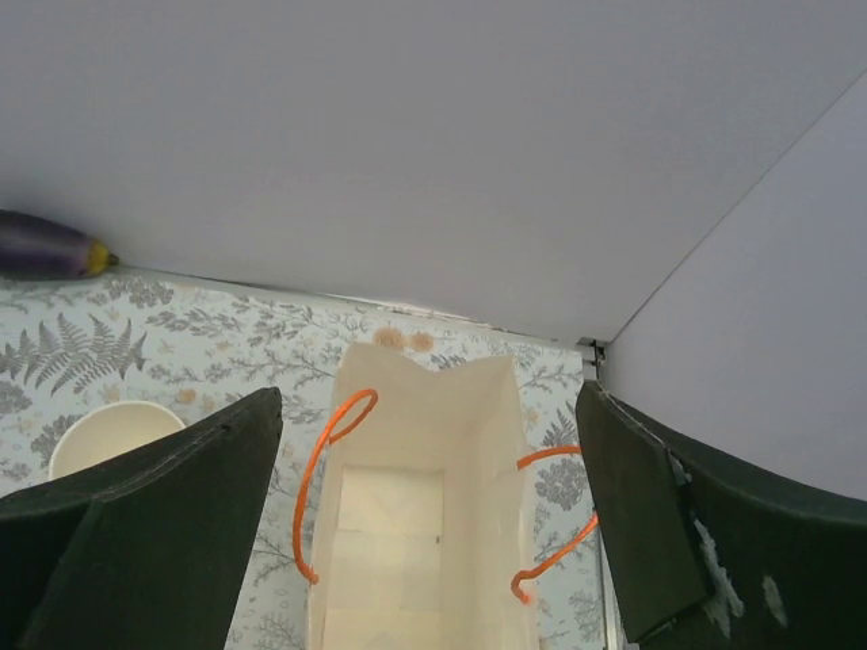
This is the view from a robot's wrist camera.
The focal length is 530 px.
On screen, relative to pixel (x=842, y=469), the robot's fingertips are higher.
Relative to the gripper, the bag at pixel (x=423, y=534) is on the left.
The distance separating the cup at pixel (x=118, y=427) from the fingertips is 34.2 centimeters.
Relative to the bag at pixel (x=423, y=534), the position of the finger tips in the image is higher.
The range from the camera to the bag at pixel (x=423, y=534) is 54.5 centimeters.
